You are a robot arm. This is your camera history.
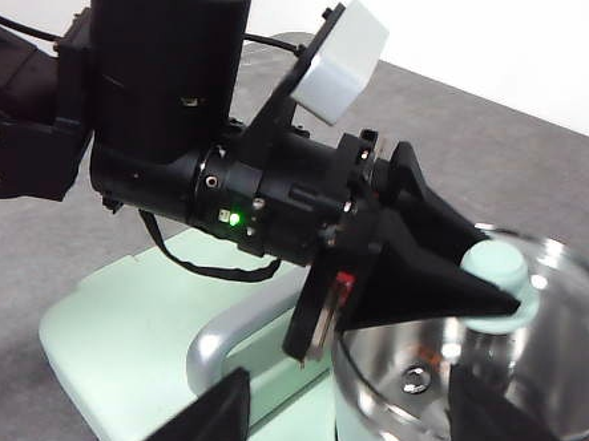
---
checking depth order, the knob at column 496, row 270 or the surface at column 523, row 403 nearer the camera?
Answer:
the knob at column 496, row 270
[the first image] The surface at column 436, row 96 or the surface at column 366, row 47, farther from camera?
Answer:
the surface at column 436, row 96
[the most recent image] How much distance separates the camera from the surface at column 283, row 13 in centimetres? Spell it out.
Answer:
one hundred two centimetres
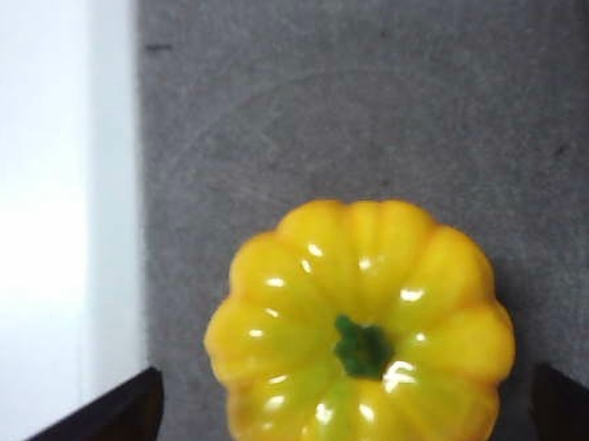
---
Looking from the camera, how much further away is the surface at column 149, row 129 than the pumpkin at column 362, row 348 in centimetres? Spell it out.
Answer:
eight centimetres
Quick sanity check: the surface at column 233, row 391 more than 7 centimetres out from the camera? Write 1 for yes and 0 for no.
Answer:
1
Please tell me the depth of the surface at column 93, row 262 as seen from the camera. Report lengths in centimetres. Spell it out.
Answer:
twenty centimetres
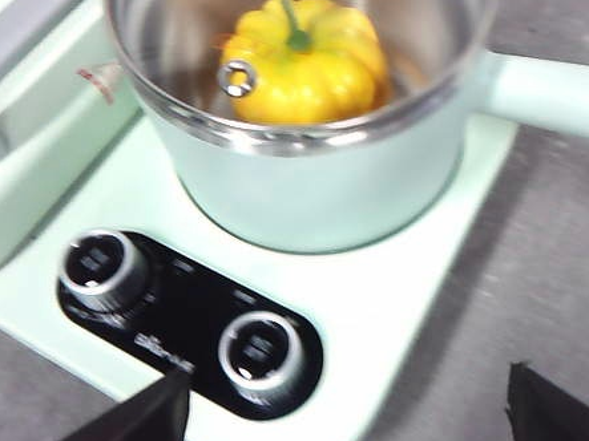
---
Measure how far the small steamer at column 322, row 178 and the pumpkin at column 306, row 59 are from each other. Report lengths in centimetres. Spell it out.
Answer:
eight centimetres
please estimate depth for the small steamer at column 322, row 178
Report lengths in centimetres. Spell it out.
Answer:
twenty-three centimetres
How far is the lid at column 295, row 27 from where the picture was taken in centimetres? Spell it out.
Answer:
twenty-eight centimetres
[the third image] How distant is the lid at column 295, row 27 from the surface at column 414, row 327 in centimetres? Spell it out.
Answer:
fifteen centimetres
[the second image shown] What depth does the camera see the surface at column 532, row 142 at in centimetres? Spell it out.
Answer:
twenty centimetres
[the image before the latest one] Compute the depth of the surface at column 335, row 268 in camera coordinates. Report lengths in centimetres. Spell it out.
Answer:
thirteen centimetres
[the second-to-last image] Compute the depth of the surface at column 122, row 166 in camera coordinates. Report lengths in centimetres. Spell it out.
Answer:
twenty-one centimetres
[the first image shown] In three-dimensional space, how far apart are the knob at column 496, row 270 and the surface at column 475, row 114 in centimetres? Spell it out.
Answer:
fifty-five centimetres
